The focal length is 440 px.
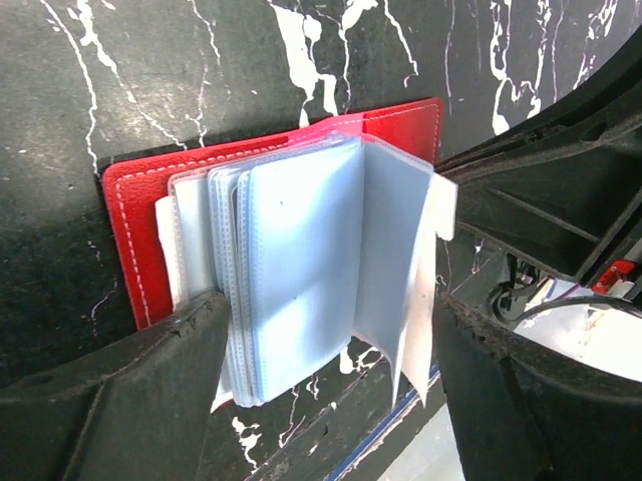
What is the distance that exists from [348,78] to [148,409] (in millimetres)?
132

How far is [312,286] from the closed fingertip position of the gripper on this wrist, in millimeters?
10

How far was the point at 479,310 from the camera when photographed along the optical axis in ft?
1.144

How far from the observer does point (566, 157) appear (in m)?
0.162

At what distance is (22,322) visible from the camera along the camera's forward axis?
117 mm

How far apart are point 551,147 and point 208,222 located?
12.7cm

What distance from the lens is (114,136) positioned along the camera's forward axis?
11.7cm

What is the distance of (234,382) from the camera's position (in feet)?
0.527

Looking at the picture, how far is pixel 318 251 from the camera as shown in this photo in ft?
0.503

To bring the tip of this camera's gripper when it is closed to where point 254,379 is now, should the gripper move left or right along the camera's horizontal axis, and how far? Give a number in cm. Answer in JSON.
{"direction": "left", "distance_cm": 2.7}

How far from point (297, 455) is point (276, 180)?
172 millimetres

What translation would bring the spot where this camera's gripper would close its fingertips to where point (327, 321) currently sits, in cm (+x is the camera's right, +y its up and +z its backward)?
(0.0, -1.3, -2.2)

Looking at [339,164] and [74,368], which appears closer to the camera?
[74,368]

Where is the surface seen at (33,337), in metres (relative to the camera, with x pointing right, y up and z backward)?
(-0.079, -0.027, -0.120)

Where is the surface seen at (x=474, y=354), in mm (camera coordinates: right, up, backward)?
(36, -26, -98)

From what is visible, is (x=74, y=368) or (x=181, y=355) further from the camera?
(x=181, y=355)

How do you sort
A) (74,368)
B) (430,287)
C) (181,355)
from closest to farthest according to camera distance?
(74,368) → (181,355) → (430,287)

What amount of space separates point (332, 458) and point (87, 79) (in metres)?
0.244

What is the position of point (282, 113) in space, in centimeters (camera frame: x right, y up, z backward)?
(-1.3, 4.4, -15.1)

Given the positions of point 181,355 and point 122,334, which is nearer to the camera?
point 181,355

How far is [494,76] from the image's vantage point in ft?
0.781

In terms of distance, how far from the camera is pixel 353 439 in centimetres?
27.5

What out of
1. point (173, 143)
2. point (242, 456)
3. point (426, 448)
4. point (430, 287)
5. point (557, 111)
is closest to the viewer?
point (173, 143)

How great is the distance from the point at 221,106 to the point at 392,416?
0.816 feet

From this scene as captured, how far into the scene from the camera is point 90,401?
0.065m

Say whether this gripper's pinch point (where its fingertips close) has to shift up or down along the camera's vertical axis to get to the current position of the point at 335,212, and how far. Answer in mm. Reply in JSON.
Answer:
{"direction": "up", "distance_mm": 29}

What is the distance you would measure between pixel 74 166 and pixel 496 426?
0.383ft
